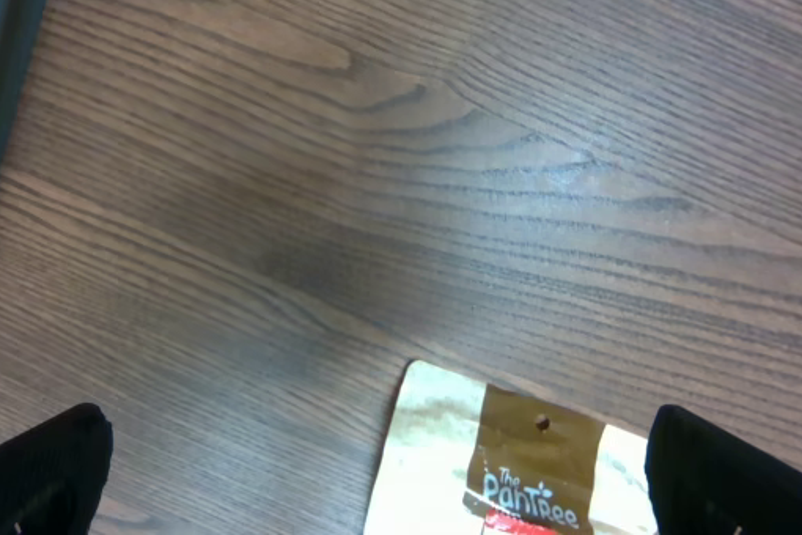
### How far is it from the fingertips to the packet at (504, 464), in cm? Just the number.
21.7

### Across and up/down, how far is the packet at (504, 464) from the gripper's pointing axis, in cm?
right: 7.4 and down: 15.7

